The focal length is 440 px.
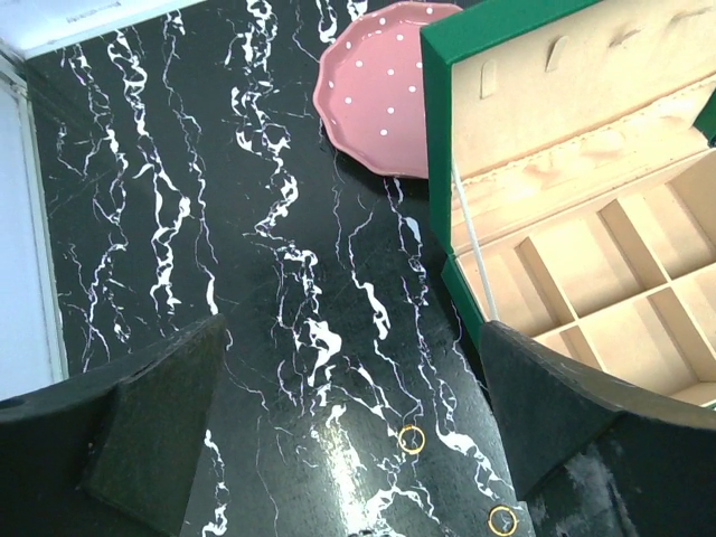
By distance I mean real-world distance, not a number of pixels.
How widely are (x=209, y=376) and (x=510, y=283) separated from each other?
1.000ft

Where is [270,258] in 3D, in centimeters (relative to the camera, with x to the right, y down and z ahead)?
(-8.4, -1.3, 41.0)

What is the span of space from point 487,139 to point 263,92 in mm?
280

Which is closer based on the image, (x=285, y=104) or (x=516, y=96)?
(x=516, y=96)

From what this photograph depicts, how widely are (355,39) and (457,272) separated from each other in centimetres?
27.6

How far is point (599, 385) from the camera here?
0.289ft

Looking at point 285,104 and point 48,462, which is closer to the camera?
point 48,462

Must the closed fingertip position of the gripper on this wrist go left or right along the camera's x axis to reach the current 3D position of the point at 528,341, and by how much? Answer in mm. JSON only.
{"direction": "right", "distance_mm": 47}

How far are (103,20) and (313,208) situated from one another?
35.0 centimetres

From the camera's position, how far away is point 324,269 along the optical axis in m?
0.403

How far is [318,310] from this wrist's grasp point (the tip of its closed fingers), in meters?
0.248

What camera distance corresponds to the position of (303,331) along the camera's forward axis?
39.0 cm

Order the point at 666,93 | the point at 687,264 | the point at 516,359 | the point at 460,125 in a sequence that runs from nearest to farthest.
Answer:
the point at 516,359 < the point at 460,125 < the point at 666,93 < the point at 687,264

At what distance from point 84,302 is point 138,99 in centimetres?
22.5

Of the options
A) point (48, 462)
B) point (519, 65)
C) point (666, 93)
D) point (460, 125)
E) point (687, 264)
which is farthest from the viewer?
point (687, 264)

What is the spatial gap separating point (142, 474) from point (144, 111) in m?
0.467

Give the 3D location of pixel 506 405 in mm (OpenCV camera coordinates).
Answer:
(41, 37, 122)

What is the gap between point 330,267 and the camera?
0.403 meters

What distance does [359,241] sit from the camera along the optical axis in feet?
1.336

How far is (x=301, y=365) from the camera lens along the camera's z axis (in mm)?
383

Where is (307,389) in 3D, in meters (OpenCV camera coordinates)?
(-0.045, 0.102, 0.377)

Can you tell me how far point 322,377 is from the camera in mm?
379

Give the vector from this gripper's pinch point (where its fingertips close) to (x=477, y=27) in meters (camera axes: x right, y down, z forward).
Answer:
(0.055, -0.131, 0.047)

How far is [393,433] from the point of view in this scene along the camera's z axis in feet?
1.190

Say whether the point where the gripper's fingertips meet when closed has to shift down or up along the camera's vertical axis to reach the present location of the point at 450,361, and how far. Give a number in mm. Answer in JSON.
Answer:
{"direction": "down", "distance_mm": 57}

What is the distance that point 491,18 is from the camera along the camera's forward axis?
19.7 centimetres

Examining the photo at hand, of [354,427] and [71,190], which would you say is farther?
[71,190]
